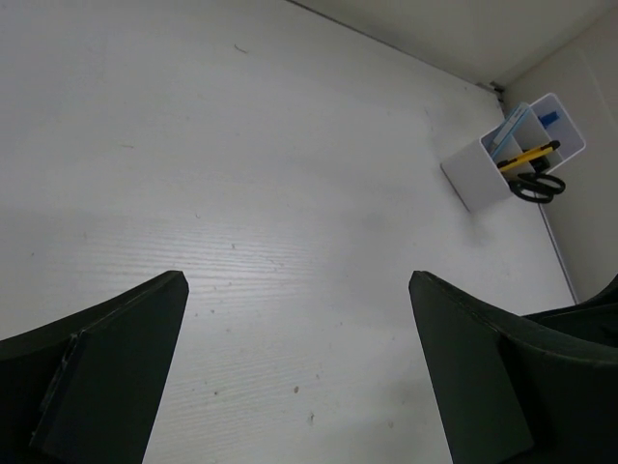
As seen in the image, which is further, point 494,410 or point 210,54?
point 210,54

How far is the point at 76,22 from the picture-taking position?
13.18 inches

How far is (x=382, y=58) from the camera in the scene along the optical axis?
59.4 centimetres

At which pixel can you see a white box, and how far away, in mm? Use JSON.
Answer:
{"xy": [480, 182], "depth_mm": 533}

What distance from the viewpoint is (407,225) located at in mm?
479

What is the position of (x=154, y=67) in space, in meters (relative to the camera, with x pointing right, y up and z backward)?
(-0.152, 0.164, -0.362)

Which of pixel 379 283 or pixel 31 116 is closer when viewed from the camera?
pixel 31 116

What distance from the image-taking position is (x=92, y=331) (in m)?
0.088

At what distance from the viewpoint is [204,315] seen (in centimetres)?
30.5

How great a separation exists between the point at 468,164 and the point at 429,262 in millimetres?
165

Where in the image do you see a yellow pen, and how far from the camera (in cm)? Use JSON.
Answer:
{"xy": [526, 155], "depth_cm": 51.2}

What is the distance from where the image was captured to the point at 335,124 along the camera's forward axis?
47.5 centimetres

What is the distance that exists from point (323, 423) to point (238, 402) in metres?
0.081

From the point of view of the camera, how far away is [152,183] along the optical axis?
320 mm

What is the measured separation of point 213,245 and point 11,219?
0.143 meters

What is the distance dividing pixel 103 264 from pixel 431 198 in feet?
1.358

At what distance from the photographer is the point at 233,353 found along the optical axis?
306 mm

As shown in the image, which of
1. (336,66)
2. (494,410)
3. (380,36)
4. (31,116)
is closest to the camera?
(494,410)

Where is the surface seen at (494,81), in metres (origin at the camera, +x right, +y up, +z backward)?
(0.392, 0.334, -0.802)
